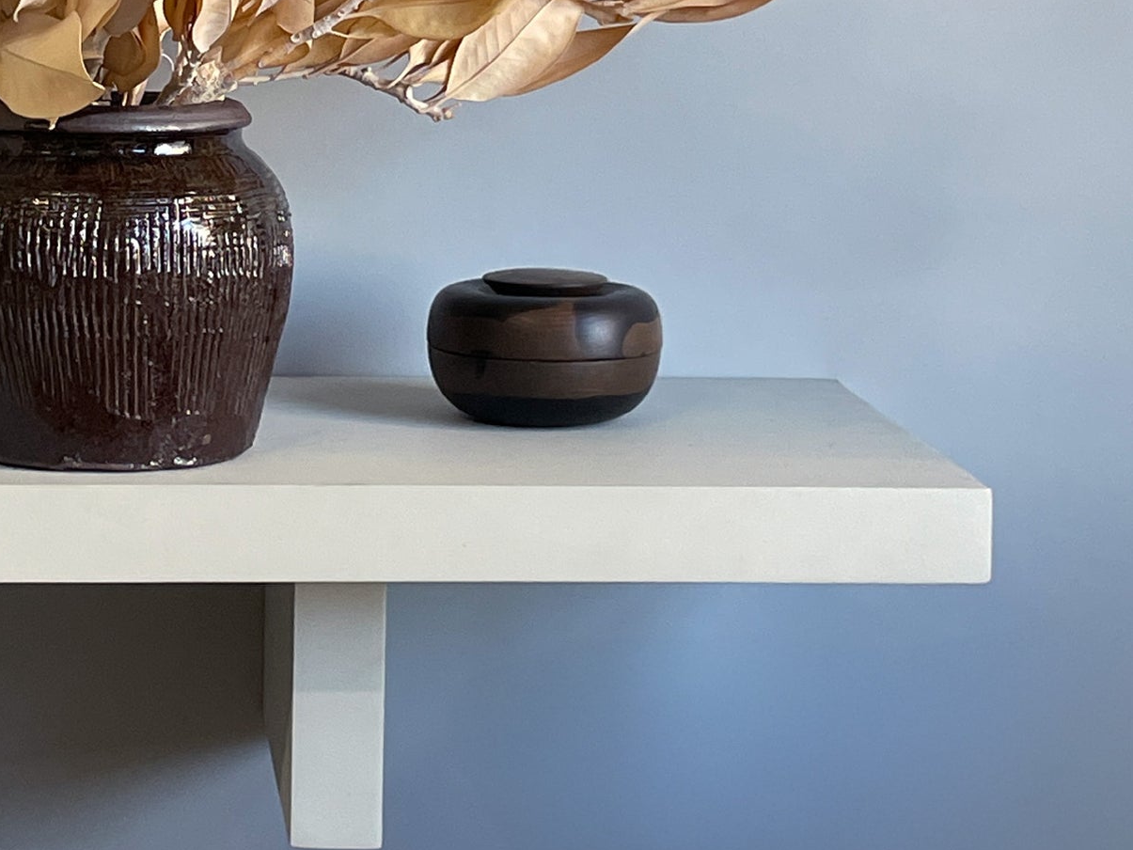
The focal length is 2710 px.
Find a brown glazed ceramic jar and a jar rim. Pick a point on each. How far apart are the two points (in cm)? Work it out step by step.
Brown glazed ceramic jar: pixel (107, 287), depth ≈ 121.9 cm
Jar rim: pixel (113, 118), depth ≈ 123.8 cm
Offset across the image ≈ 7.5 cm
Depth offset = 123.8 − 121.9 = 1.9 cm
Straight-line distance = √(offset across the image² + depth offset²) = √(7.5² + 1.9²) = 7.7 cm
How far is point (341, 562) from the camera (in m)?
1.203
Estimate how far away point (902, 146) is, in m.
1.488
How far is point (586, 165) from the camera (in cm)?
148.5
